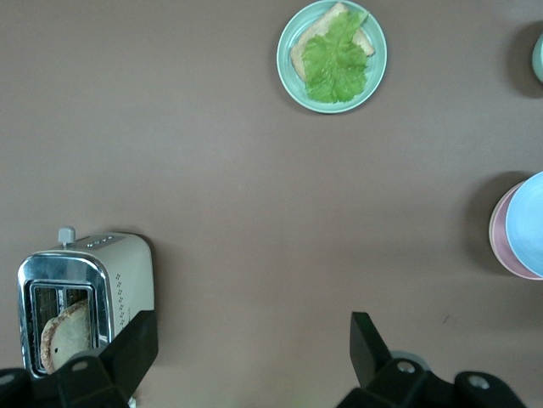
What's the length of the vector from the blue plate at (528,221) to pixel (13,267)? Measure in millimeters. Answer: 1020mm
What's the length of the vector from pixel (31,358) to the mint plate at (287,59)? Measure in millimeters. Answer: 658mm
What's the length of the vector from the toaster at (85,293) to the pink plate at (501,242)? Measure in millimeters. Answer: 727mm
